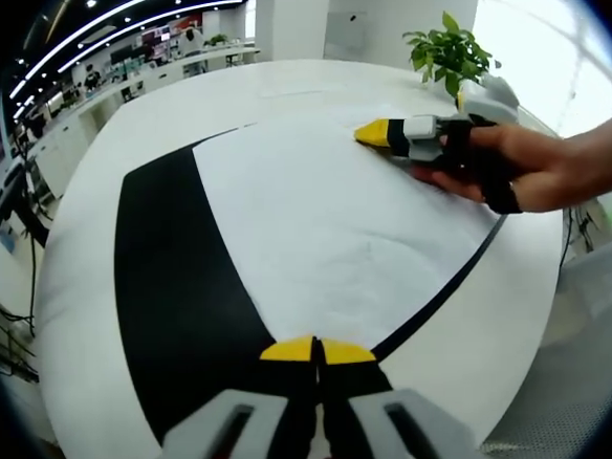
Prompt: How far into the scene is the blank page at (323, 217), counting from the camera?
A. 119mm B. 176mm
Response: B

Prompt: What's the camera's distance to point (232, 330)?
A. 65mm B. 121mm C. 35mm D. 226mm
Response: B

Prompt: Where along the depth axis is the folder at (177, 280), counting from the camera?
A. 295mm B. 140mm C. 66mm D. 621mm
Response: B

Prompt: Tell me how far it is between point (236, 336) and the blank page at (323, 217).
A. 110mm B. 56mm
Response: A

